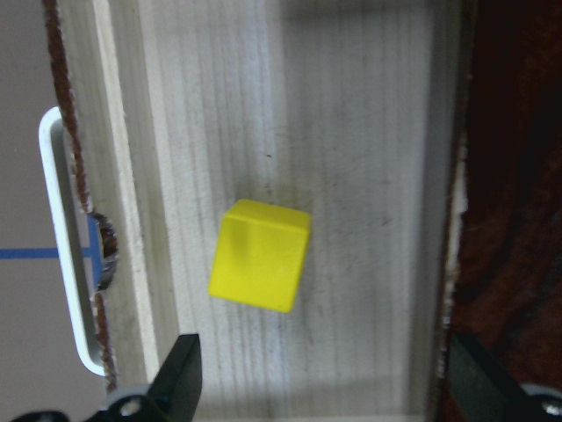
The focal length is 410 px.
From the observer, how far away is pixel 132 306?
0.747 ft

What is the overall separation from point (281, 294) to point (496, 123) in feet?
0.432

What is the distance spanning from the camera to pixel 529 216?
0.615 ft

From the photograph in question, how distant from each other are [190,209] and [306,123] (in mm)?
91

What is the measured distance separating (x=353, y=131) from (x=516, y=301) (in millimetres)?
125

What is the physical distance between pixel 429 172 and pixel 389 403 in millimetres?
160

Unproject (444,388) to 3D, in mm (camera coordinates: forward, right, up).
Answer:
(220, 84, -96)

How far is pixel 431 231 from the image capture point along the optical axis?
0.253m

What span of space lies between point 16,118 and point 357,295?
33.2cm

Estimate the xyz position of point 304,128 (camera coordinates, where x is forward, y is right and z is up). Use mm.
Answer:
(247, 10, 49)

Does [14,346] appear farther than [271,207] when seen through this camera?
Yes

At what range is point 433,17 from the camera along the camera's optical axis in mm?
230

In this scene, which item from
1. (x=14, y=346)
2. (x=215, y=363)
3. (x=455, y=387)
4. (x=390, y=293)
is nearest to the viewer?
(x=455, y=387)

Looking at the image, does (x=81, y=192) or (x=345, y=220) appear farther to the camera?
(x=345, y=220)

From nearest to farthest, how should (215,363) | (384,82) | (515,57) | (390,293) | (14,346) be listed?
(515,57)
(384,82)
(390,293)
(215,363)
(14,346)

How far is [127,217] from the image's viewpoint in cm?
22.6

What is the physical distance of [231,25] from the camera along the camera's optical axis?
0.780 ft

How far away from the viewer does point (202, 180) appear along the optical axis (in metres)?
0.257

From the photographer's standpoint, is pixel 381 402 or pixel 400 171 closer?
pixel 400 171

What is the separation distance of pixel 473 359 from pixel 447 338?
8.4 centimetres

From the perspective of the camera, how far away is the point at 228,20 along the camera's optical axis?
0.779 ft

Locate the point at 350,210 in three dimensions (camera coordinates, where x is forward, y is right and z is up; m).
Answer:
(0.254, 0.039, 0.000)

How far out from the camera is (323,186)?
0.253m
